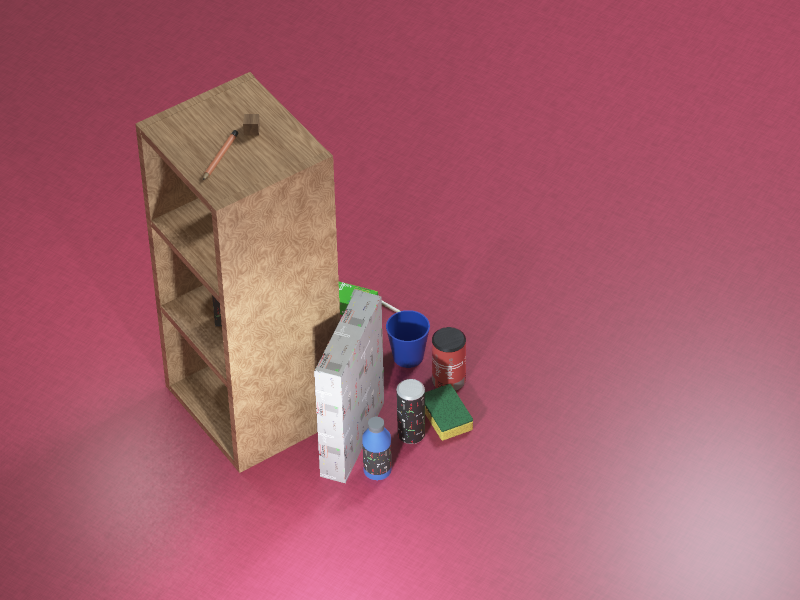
**Could you estimate how far the bottle at (x=376, y=450) is from the camera?
[a] 4.89 m [b] 2.29 m [c] 1.07 m**
a

**Could you estimate how far pixel (x=207, y=380) is from the camera?
[a] 7.44 m [b] 2.41 m [c] 3.51 m [d] 5.11 m**
d

**Could you estimate how far the can at (x=411, y=411) is from the camera?
[a] 4.94 m [b] 2.66 m**
a

